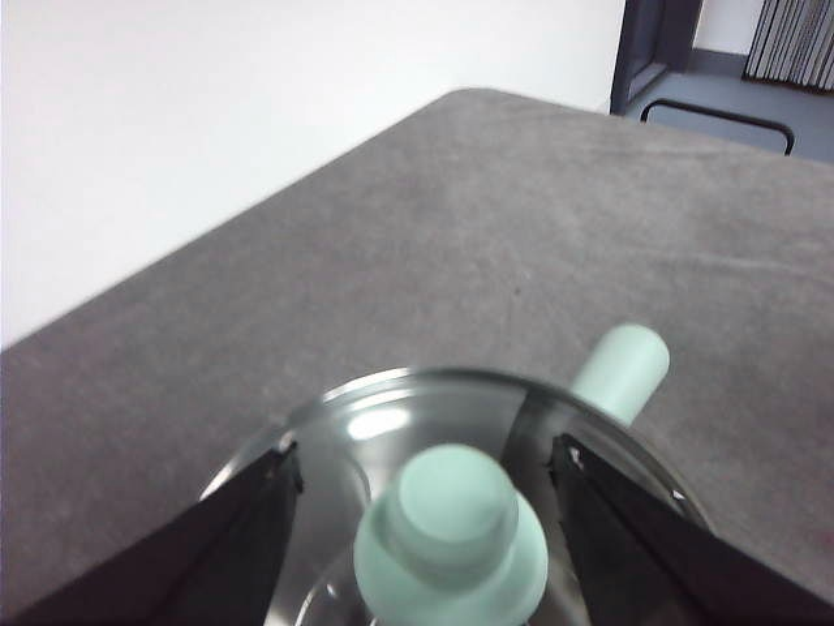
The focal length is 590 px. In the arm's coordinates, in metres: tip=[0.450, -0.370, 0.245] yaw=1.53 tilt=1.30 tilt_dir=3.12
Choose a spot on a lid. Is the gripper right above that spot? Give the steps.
Lid: at (355, 436)
Going straight down, the gripper lands at: (438, 517)
Error right in the picture ~ -0.034 m
Error up in the picture ~ 0.068 m
Picture right, in the arm's axes = (cos(yaw), sin(yaw)) = (cos(1.53), sin(1.53)) = (0.041, 0.999)
Picture up, in the arm's axes = (-sin(yaw), cos(yaw)) = (-0.999, 0.041)
Move = error right * picture right + error up * picture up = -0.034 * (0.041, 0.999) + 0.068 * (-0.999, 0.041) = (-0.069, -0.031) m
Target = tip + move = (0.450, -0.370) + (-0.069, -0.031) = (0.381, -0.401) m
Distance to move = sqrt((-0.069)**2 + (-0.031)**2) = 0.076 m
Lined up (within 0.02 m)? 0.076 >= 0.02, so no
